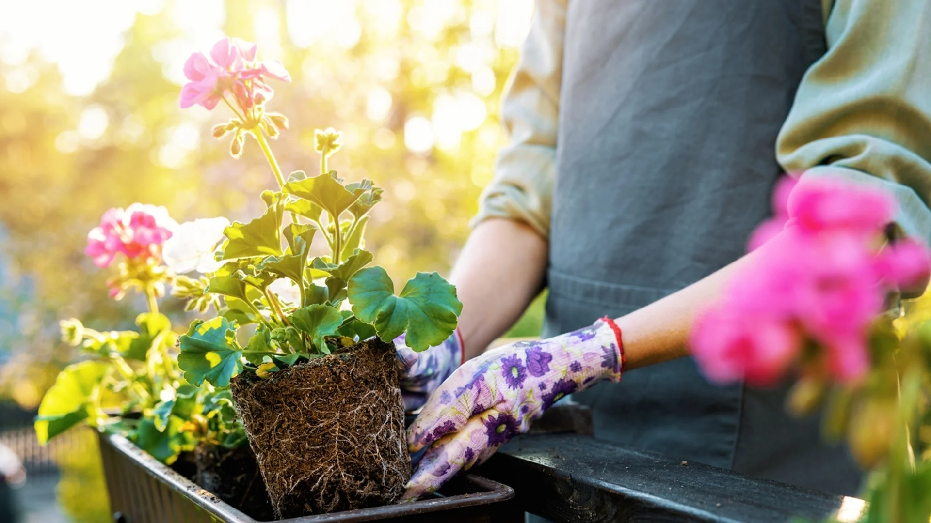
How distant is the floral gardening glove @ 505,398 from the point at 822,199? -> ~15.8 in.
What distance is the plant in planter @ 309,314 from the camera at? -> ~30.3 in.
need distance the plant in planter @ 309,314 to the point at 265,342 -> ~1.6 in.
How much farther from the camera is the floral gardening glove @ 505,398 than the point at 822,199? -> ~14.3 in.
What's the depth to the point at 659,198? -> ~44.0 in.
I'm wondering how far the point at 650,38 is from the point at 659,198. -> ~6.1 in.
i need the depth for the point at 650,38 -> ~44.6 in.
Report the depth value at the point at 265,342. -> ~31.0 in.
